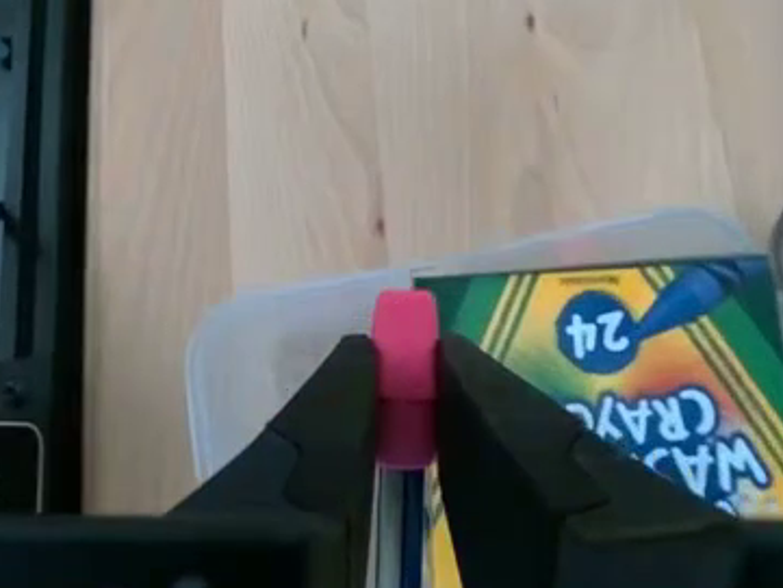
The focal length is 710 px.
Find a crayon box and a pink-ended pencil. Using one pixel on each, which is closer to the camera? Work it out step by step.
Crayon box: pixel (625, 393), depth ≈ 13.5 cm
Pink-ended pencil: pixel (402, 356), depth ≈ 10.1 cm
Comparison: 10.1 < 13.5
Answer: pink-ended pencil
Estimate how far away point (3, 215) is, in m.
0.230
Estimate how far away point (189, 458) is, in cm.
20.3
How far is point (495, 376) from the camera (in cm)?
8.6
